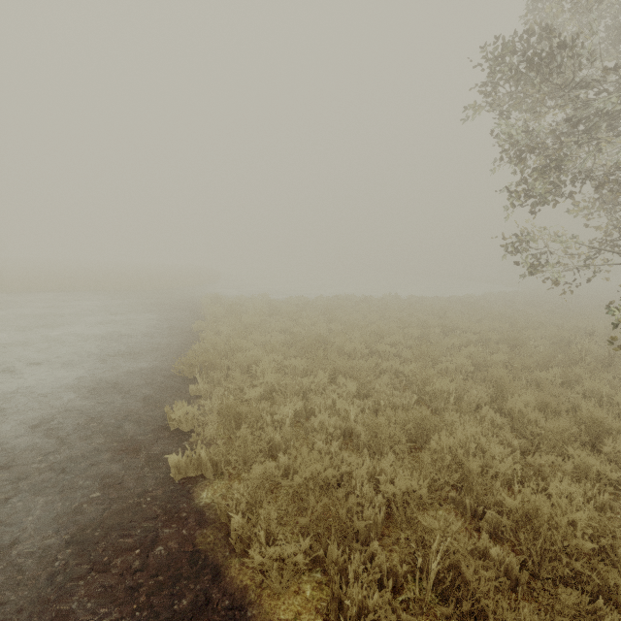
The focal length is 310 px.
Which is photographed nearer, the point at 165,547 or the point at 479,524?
the point at 165,547

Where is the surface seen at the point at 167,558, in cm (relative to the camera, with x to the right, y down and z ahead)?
(-136, 236, 296)

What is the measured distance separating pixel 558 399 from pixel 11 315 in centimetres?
1859

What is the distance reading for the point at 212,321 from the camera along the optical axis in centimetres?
1045

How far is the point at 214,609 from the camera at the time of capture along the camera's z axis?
2547 mm

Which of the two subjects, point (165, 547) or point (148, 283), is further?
point (148, 283)

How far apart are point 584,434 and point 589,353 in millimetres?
5962

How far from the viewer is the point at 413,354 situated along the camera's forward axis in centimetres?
809

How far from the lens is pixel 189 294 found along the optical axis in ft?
69.7

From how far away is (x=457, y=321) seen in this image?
41.7 feet

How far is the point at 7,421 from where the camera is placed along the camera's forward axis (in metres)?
5.18

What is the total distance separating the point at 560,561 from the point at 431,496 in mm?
1141

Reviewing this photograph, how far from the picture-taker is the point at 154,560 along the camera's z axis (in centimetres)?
294

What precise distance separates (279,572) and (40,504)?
9.63 feet

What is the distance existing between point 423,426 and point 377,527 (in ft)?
6.05

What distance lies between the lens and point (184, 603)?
2590mm

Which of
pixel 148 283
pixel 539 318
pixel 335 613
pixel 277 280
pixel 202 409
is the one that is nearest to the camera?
pixel 335 613

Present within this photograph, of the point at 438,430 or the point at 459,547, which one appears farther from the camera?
the point at 438,430

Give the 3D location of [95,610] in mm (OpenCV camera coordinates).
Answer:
(-1741, 2433, 2516)

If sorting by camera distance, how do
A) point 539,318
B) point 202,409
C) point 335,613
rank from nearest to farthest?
1. point 335,613
2. point 202,409
3. point 539,318

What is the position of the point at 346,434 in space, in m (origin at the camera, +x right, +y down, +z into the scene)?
(0.58, 1.98, 4.96)

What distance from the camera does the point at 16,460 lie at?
425 centimetres
